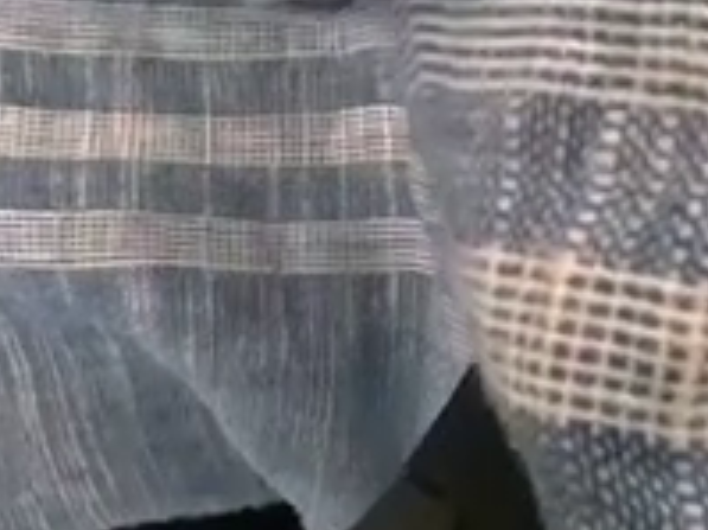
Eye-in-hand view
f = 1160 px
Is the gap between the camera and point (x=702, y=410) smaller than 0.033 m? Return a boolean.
False
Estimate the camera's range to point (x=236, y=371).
About 0.178 m
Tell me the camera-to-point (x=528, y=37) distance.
About 0.064 m
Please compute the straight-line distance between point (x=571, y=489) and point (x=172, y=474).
About 0.134 m
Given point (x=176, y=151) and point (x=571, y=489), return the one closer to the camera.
Point (x=571, y=489)
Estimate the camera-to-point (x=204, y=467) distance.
About 0.188 m
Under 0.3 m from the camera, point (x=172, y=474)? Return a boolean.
True
